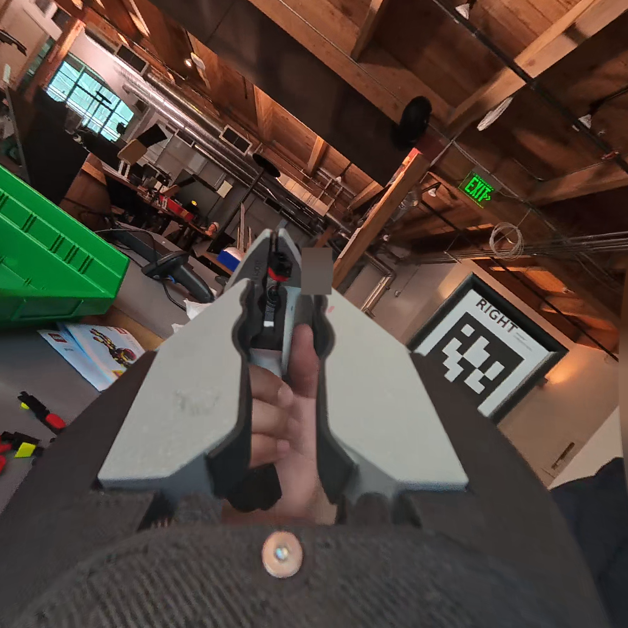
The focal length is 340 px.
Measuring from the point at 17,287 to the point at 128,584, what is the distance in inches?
18.85

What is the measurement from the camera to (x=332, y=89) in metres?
3.806

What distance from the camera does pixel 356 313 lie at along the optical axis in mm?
111

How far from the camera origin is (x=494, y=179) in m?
3.790

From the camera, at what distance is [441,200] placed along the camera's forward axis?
5.004 m

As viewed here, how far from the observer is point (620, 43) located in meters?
2.390

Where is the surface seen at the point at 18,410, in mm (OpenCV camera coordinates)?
(-224, 73, 238)

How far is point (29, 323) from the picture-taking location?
1.065ft

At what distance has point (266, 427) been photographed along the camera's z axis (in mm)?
202

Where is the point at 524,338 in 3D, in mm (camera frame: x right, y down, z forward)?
(419, 51, 730)

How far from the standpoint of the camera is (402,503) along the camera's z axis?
0.064 meters

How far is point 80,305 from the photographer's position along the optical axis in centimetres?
35.7

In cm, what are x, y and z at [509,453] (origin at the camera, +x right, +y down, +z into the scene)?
(3.8, 2.8, 7.1)

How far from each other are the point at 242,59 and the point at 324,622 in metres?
4.676

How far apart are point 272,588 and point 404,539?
0.021 metres
